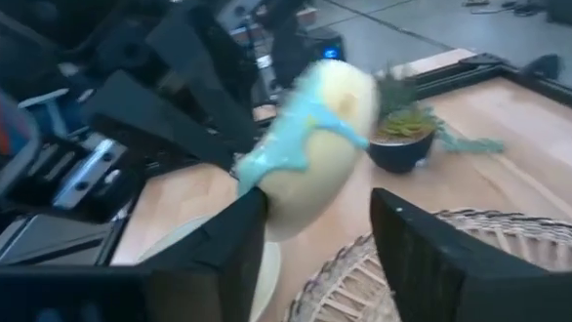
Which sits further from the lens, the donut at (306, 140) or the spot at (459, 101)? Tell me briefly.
The spot at (459, 101) is the farther one.
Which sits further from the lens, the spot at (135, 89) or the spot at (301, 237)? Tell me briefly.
The spot at (301, 237) is the farther one.
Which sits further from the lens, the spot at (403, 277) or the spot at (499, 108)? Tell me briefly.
The spot at (499, 108) is the farther one.
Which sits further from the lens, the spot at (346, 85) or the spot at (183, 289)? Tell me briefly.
The spot at (346, 85) is the farther one.
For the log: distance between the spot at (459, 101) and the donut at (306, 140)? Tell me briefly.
My estimate is 54.9 centimeters.
